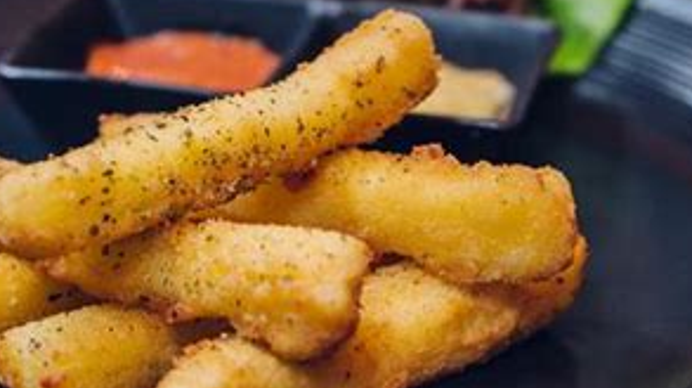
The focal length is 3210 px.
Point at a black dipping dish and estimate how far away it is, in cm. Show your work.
Location: (242, 17)
Edges: (1, 60), (553, 46)
Size in the image = √((553 - 1)² + (60 - 46)²) = 552 px
Physical size ≈ 12.4 cm
Depth = focal length × physical size / size in the image = 3210 × 12.4 / 552 = 72.1 cm
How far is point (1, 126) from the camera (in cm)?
73.1
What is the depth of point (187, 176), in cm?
60.8
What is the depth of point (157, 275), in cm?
60.6
